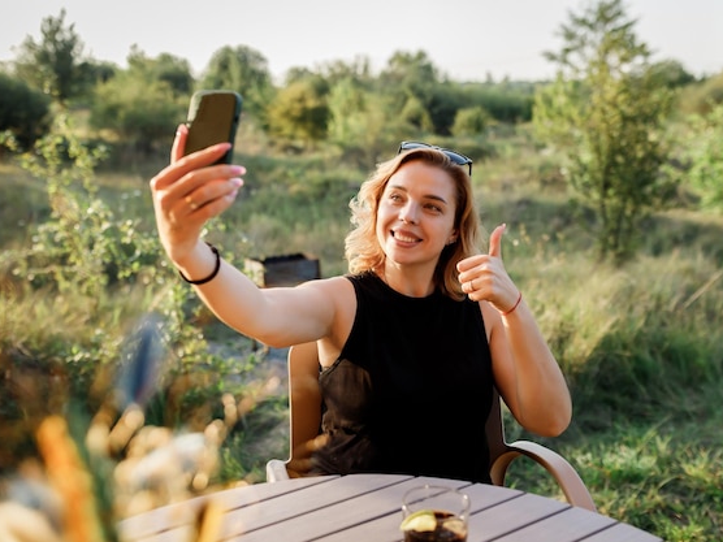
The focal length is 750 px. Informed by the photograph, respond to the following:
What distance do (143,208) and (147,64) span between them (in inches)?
508

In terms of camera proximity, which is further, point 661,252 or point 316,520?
point 661,252

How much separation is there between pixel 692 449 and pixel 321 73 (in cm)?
2532

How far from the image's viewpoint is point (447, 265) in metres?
2.32

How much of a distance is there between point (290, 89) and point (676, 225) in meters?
13.0

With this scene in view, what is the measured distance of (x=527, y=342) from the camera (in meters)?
1.91

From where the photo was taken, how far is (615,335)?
4876mm

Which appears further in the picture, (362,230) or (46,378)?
(46,378)

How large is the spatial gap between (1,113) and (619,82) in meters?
13.0

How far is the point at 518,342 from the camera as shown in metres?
1.91

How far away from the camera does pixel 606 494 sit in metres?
3.35

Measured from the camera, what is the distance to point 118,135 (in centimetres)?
1769

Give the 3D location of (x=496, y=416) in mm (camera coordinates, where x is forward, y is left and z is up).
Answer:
(2280, -410, -444)

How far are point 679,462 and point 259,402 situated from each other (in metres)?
2.33

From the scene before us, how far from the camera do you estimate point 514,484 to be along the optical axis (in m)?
3.49

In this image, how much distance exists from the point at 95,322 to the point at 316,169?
11957 millimetres

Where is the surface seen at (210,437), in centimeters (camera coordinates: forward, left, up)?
(71, 14, -16)

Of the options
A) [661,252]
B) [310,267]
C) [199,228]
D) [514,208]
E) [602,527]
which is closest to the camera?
[199,228]

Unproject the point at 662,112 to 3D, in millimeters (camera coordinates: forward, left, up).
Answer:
(7773, -3137, 1653)

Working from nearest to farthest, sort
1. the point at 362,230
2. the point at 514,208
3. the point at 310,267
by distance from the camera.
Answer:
the point at 362,230, the point at 310,267, the point at 514,208

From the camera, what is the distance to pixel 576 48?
367 inches

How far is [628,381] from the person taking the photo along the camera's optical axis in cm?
477

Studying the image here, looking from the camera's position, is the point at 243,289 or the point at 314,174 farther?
the point at 314,174
